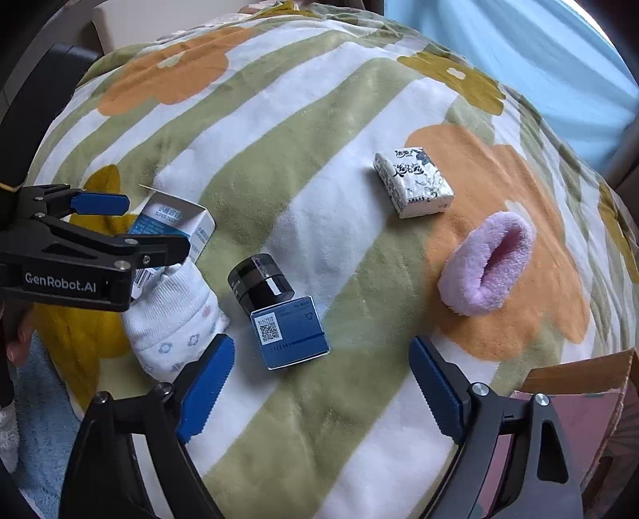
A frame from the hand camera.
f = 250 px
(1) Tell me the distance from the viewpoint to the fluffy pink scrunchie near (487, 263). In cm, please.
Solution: Roughly 13.1 cm.
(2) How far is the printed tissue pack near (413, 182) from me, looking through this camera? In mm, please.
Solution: Roughly 168 mm.
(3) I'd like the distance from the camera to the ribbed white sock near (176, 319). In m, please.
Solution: Roughly 0.121 m.
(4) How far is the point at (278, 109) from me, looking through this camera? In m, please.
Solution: Roughly 0.220 m.
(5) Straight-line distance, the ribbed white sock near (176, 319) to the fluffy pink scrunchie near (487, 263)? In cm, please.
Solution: Roughly 19.2 cm.
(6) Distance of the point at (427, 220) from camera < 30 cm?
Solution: Yes.
